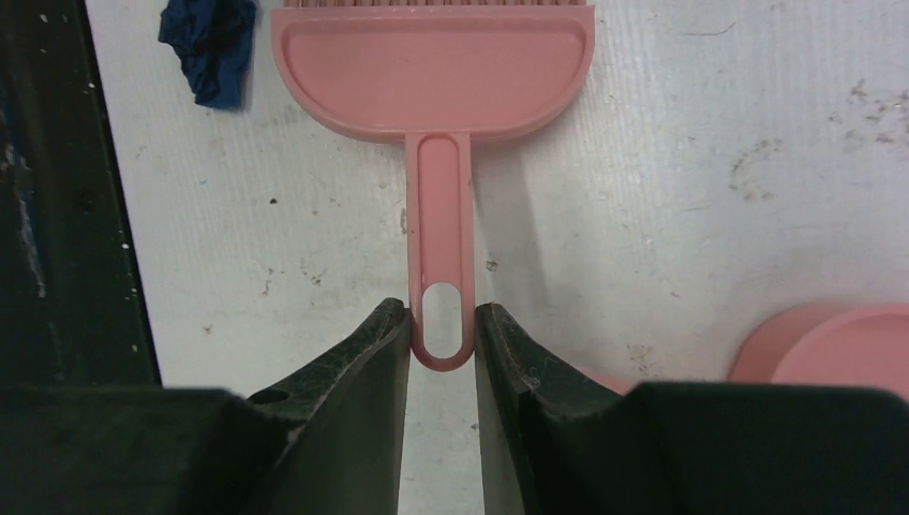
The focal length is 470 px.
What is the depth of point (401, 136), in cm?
16.2
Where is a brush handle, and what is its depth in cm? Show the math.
Position in the image: (440, 185)
Edges: (409, 252), (473, 251)
Size in the image = √((473 - 409)² + (252 - 251)²) = 64 px
True size ≈ 2.1 cm
Depth = focal length × true size / size in the image = 470 × 2.1 / 64 = 15.4 cm
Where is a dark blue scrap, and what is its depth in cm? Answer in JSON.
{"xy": [206, 26], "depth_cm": 20.8}
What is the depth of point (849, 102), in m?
0.172
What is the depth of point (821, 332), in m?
0.154
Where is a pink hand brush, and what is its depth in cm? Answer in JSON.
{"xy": [443, 74], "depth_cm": 16.5}
